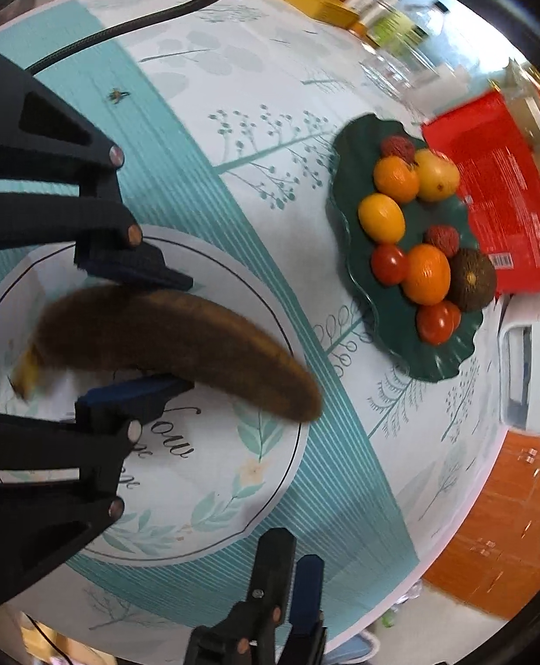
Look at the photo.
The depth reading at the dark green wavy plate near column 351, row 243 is 15.2 centimetres.
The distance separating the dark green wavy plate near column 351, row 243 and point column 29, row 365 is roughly 19.0 centimetres.
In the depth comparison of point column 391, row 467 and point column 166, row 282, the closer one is point column 166, row 282.
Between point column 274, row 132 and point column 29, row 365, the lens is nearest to point column 29, row 365.
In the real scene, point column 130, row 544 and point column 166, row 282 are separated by 15.5 centimetres, point to point.
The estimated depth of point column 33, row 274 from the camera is 9.0 centimetres.
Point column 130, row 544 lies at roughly 10.8 centimetres from the camera.
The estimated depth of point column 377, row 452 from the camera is 19.1 centimetres.
